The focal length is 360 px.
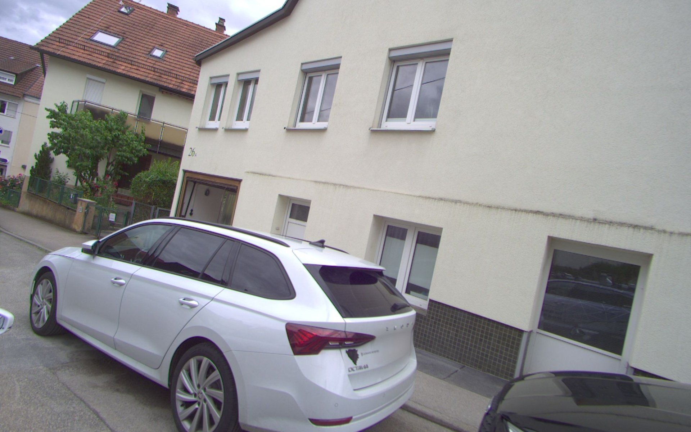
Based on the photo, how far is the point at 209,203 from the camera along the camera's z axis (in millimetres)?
11098

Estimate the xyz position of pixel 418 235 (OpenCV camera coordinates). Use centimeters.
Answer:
(118, 16, 583)

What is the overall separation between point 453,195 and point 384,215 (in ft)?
3.86

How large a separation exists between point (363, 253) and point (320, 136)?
2515 millimetres

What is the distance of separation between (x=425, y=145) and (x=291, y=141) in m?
3.18

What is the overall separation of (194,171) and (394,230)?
21.7 feet

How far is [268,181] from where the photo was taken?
788 cm

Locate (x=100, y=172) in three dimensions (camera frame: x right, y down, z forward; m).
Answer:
(-12.52, -2.58, 18.07)

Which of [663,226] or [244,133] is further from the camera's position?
[244,133]

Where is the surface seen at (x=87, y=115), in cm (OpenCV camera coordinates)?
(-1100, -450, 1503)

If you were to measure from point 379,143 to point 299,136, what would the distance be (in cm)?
206

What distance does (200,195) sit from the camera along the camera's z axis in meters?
10.8

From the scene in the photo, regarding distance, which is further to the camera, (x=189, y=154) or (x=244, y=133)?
(x=189, y=154)

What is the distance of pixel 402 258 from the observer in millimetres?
5951

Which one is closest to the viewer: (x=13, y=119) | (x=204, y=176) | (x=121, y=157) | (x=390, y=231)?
(x=390, y=231)

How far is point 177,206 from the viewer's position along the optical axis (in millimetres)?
10411

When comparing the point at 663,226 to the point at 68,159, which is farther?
the point at 68,159

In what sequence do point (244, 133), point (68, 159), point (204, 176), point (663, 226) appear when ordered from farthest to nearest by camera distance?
point (68, 159)
point (204, 176)
point (244, 133)
point (663, 226)

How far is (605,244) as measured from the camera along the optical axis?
13.3ft

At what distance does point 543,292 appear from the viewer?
4624 mm

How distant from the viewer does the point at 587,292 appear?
4.35 meters

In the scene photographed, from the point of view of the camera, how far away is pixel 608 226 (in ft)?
13.3

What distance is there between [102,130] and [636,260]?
58.8 feet
